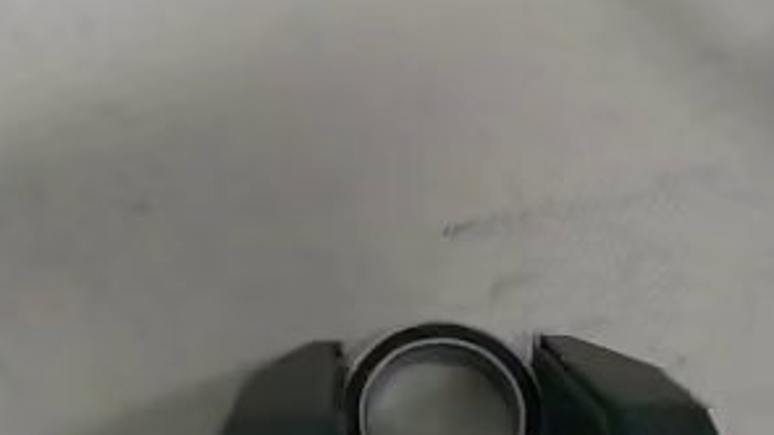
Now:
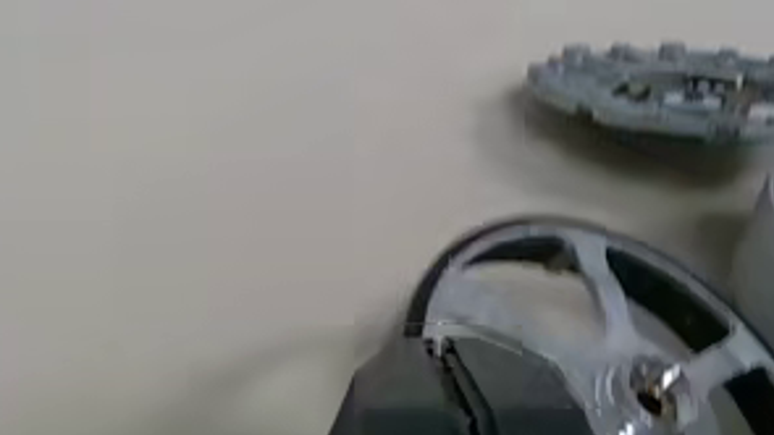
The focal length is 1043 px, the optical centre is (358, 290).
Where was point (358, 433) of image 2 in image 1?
on the gripper
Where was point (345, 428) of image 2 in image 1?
on the gripper
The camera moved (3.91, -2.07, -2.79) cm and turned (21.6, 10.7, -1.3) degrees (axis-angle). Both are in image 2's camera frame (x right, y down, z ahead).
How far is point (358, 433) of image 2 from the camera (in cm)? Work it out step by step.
Match in image 1: it moves with the camera, so can't triangulate
Depth ~ 7.4 cm
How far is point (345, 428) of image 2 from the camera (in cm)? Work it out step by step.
Match in image 1: it moves with the camera, so can't triangulate
Depth ~ 7.6 cm
